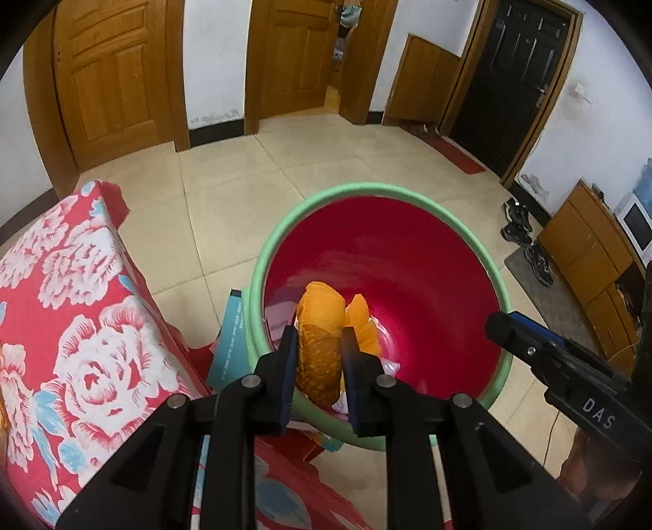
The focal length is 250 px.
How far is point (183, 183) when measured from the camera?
104.8cm

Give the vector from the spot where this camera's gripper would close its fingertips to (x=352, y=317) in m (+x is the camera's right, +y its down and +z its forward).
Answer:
(0.017, -0.008, 0.008)

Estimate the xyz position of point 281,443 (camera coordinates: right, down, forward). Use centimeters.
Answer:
(-6.2, 25.8, 30.4)

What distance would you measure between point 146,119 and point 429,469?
1.838 metres

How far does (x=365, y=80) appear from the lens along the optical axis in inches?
57.87

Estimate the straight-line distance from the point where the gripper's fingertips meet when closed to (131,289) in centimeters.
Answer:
13.9

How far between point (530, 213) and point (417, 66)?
1.534 metres

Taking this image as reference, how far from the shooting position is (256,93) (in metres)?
1.202

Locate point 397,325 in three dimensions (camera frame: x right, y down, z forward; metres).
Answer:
(0.125, 0.096, 0.408)

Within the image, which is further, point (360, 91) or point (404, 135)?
point (404, 135)

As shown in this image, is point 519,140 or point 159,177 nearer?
point 159,177

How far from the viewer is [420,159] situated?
1573 millimetres

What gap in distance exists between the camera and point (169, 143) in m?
1.273

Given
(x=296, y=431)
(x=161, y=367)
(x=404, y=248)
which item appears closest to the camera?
(x=161, y=367)

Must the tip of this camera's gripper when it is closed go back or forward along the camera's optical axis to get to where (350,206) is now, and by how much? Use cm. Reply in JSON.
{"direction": "forward", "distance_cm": 13.1}

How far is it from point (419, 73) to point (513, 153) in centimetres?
107.5

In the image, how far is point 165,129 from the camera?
3.938ft

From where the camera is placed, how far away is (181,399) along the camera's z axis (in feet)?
0.205

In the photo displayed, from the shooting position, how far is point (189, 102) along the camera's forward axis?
3.358ft

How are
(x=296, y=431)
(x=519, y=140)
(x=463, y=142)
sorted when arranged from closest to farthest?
(x=296, y=431) → (x=519, y=140) → (x=463, y=142)

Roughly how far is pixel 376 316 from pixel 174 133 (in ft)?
4.836

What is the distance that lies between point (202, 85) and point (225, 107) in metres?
0.216

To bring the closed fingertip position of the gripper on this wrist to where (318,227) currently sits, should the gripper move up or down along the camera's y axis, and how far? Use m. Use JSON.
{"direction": "up", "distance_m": 0.079}

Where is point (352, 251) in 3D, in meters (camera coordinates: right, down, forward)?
(0.037, -0.023, 0.324)

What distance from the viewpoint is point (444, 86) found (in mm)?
1662

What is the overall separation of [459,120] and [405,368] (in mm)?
2598
